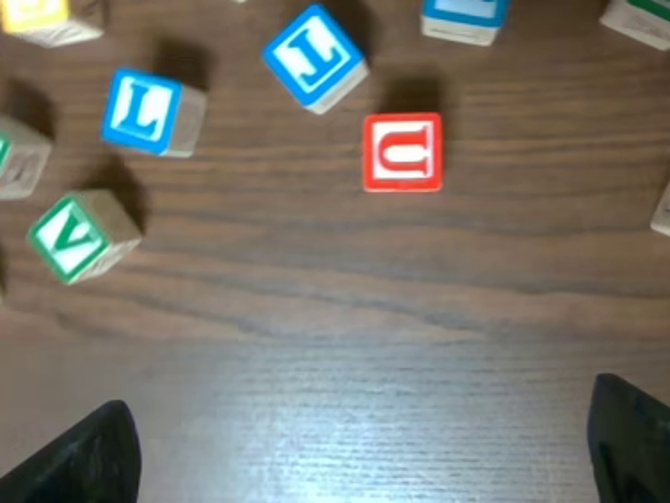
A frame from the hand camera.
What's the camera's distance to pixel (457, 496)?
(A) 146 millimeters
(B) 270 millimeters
(B) 270 millimeters

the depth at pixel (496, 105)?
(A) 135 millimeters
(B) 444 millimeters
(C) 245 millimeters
(C) 245 millimeters

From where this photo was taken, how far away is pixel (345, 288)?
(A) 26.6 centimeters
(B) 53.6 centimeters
(A) 26.6 centimeters

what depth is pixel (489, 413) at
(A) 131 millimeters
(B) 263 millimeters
(B) 263 millimeters

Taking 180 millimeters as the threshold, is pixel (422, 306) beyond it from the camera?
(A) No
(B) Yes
(B) Yes

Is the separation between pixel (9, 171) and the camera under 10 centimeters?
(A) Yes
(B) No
(B) No

